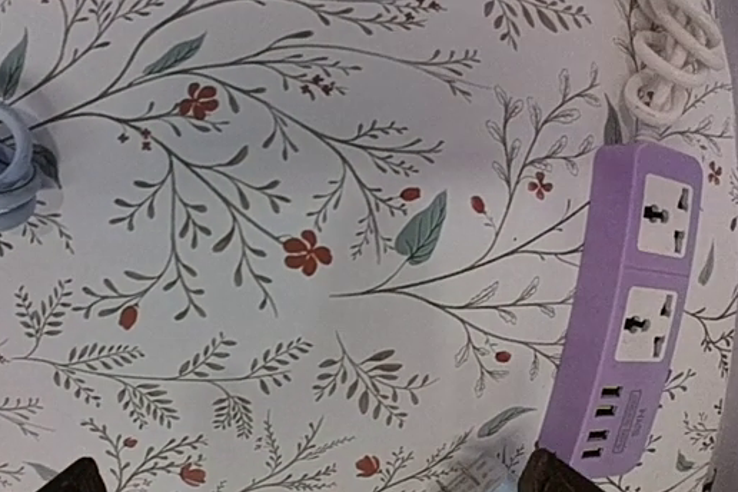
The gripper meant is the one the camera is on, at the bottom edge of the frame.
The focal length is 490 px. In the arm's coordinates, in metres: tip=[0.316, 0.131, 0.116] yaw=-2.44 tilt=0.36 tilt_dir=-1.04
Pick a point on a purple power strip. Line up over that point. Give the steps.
Purple power strip: at (645, 189)
Where the gripper would land: (293, 345)
Error right in the picture ≈ 0.151 m
Error up in the picture ≈ 0.065 m
Picture right, in the arm's axes = (cos(yaw), sin(yaw)) = (cos(-2.44), sin(-2.44)) = (-0.764, -0.645)
Picture up, in the arm's axes = (-sin(yaw), cos(yaw)) = (0.645, -0.764)
Move = error right × picture right + error up × picture up = 0.151 × (-0.764, -0.645) + 0.065 × (0.645, -0.764) = (-0.073, -0.147) m
Goal = tip + move = (0.316, 0.131) + (-0.073, -0.147) = (0.243, -0.016) m
Distance to move = √((-0.073)² + (-0.147)²) = 0.164 m
Lined up already (within 0.02 m)? 0.164 ≥ 0.02, so no
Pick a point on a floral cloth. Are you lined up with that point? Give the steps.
Floral cloth: at (322, 117)
Where the gripper would land: (293, 345)
Error right in the picture ≈ 0.013 m
Error up in the picture ≈ 0.093 m
Picture right, in the arm's axes = (cos(yaw), sin(yaw)) = (cos(-2.44), sin(-2.44)) = (-0.764, -0.645)
Picture up, in the arm's axes = (-sin(yaw), cos(yaw)) = (0.645, -0.764)
Move = error right × picture right + error up × picture up = 0.013 × (-0.764, -0.645) + 0.093 × (0.645, -0.764) = (0.050, -0.079) m
Goal = tip + move = (0.316, 0.131) + (0.050, -0.079) = (0.366, 0.052) m
Distance to move = √(0.050² + (-0.079)²) = 0.093 m
Lined up (within 0.02 m)? 0.093 ≥ 0.02, so no
